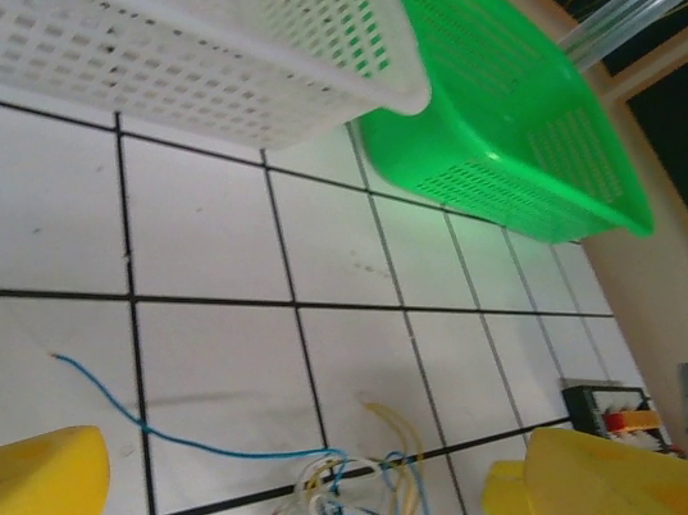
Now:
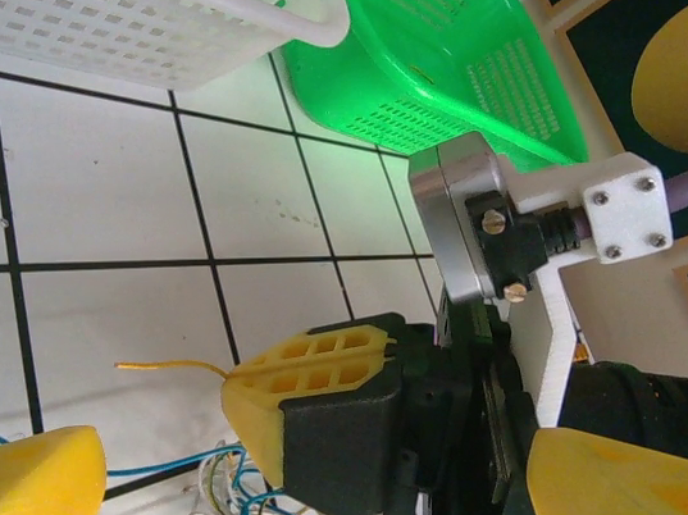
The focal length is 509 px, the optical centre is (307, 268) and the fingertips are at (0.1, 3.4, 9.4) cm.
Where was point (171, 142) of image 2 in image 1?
[261, 196]
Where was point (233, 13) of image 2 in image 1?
[326, 84]
